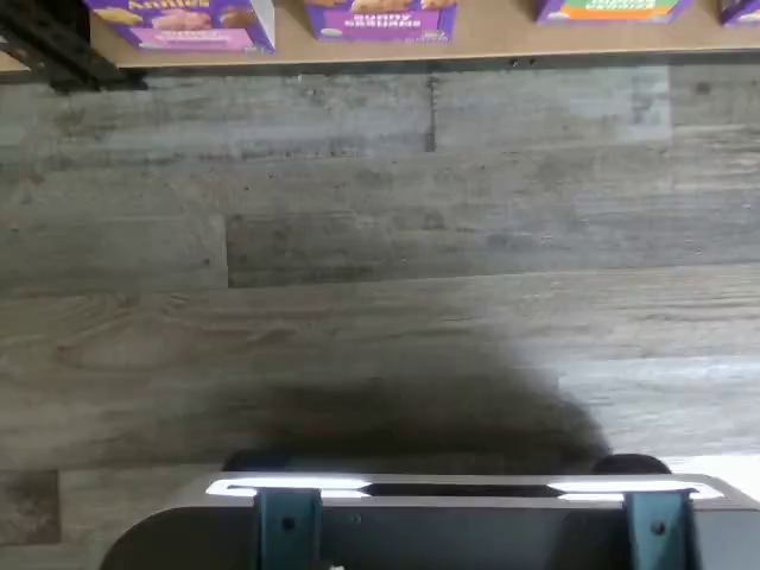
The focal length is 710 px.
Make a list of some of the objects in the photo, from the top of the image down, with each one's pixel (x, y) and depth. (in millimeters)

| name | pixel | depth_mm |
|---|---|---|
| wooden shelf | [483, 29] | 736 |
| wooden shelf | [7, 64] | 748 |

